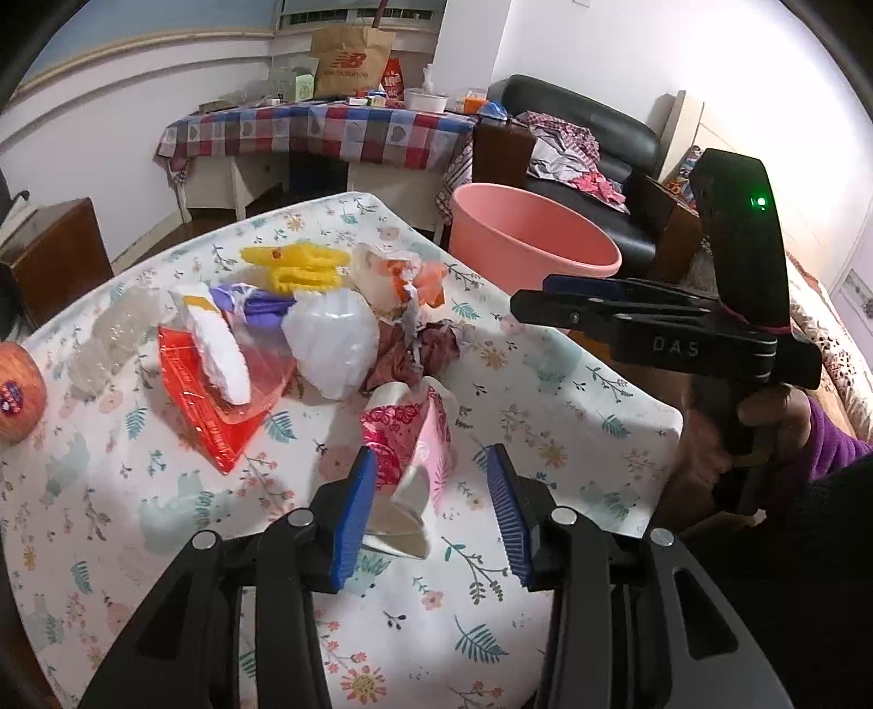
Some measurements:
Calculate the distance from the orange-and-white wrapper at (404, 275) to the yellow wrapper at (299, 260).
8.1 cm
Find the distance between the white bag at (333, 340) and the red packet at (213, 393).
8.0 cm
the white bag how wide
5.1 cm
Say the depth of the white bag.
17.5 cm
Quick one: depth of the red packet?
16.5 cm
